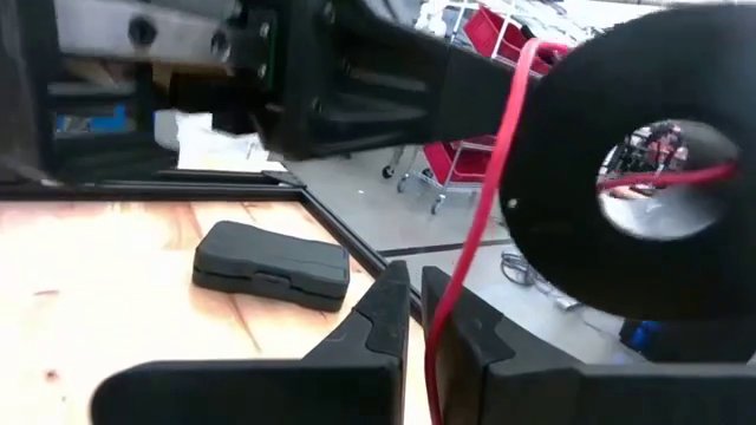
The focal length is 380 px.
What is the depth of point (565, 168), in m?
0.088
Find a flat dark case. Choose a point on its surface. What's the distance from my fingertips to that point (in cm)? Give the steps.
Where the fingertips would meet: pixel (417, 279), depth ≈ 10.9 cm
Flat dark case: pixel (272, 262), depth ≈ 39.1 cm
Forward = object depth - fingertip depth = 39.1 - 10.9 = 28.2 cm
Right of the fingertips ≈ -12.1 cm
Down from the fingertips ≈ 3.1 cm
Distance = √(forward² + right² + down²) = √(28.2² + (-12.1)² + 3.1²) = 30.8 cm
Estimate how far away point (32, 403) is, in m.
0.243
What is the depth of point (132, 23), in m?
0.073
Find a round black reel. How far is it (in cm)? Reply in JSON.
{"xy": [567, 224], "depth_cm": 9.3}
